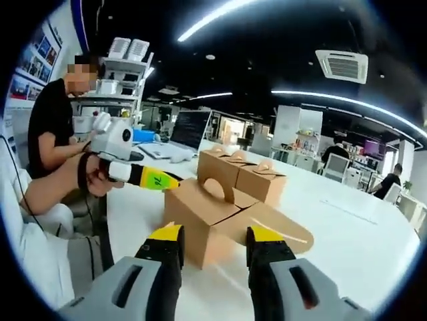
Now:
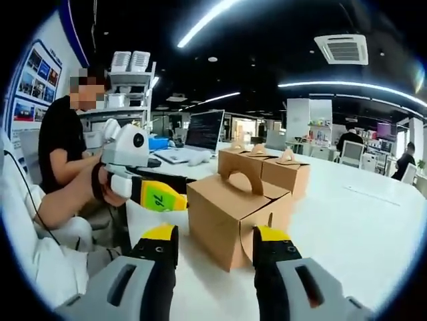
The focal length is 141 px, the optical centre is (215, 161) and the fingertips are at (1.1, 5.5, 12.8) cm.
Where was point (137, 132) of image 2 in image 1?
[126, 128]
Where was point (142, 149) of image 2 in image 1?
[128, 143]
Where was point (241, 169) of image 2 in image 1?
[217, 175]
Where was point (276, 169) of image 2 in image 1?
[251, 177]
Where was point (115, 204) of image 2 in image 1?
[99, 193]
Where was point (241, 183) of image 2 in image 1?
[214, 190]
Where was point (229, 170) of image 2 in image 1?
[205, 175]
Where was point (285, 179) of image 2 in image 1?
[258, 189]
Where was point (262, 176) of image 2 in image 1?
[237, 184]
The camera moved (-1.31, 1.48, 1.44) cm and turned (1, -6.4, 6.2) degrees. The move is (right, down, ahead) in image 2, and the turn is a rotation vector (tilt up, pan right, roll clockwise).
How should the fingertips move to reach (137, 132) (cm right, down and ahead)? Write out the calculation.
Same point in image 1: (126, 128)
Lens distortion: too large to triangulate
Depth by eye ≈ 19.3 cm
Right of the camera ≈ -12.2 cm
Down from the camera ≈ -4.4 cm
Offset = (right, down, depth) − fingertips = (-12.2, -4.4, 19.3) − (1.1, 5.5, 12.8) = (-13.3, -9.9, 6.5) cm
Is that point where the fingertips would close? no
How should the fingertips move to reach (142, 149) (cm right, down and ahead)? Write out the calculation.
Same point in image 1: (128, 143)
Lens distortion: too large to triangulate
Depth by eye ≈ 20.5 cm
Right of the camera ≈ -11.8 cm
Down from the camera ≈ -1.9 cm
Offset = (right, down, depth) − fingertips = (-11.8, -1.9, 20.5) − (1.1, 5.5, 12.8) = (-12.9, -7.4, 7.7) cm
Is that point where the fingertips would close? no
